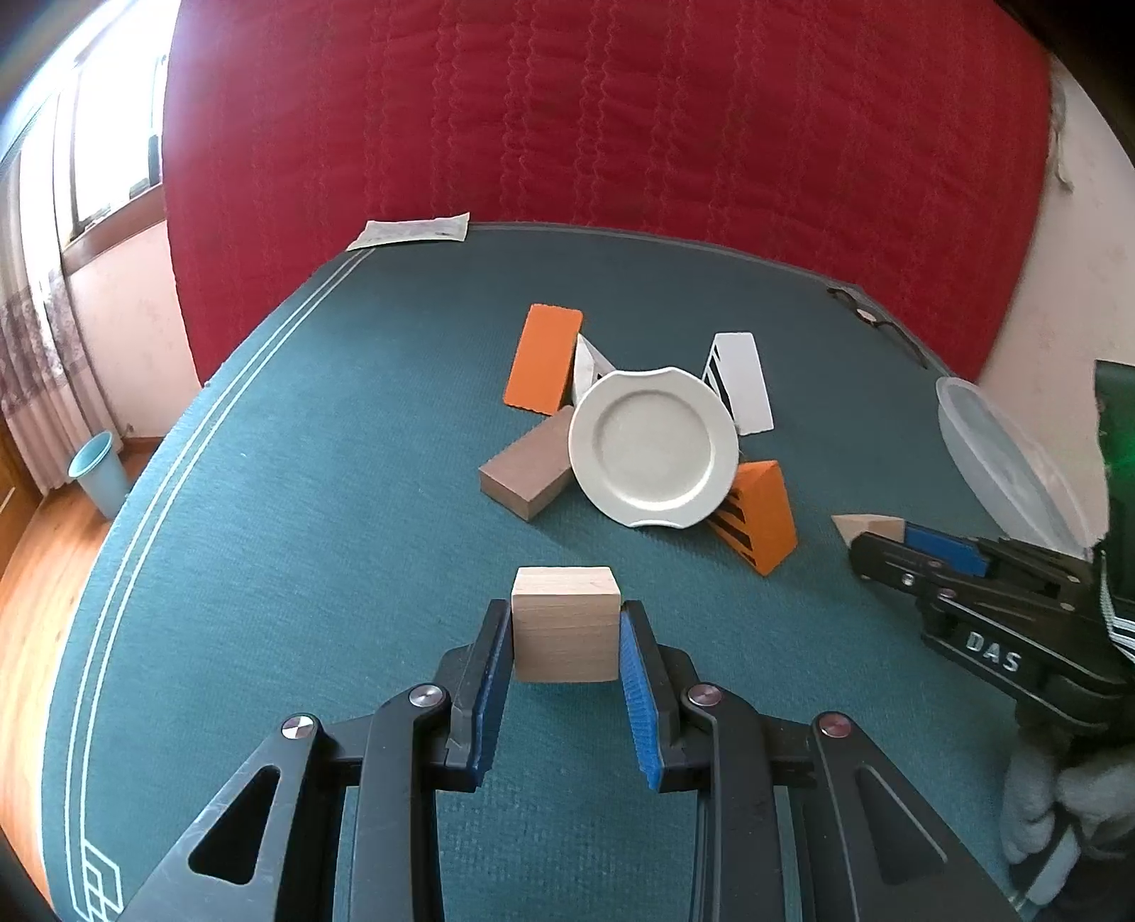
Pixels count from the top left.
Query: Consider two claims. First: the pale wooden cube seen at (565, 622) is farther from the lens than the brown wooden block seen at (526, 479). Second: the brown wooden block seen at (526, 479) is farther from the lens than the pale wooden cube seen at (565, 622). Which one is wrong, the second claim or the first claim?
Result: The first claim.
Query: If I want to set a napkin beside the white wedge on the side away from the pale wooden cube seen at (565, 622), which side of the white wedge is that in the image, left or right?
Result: Right.
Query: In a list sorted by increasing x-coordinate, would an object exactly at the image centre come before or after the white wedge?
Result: Before.
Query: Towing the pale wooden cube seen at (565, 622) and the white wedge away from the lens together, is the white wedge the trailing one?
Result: No.
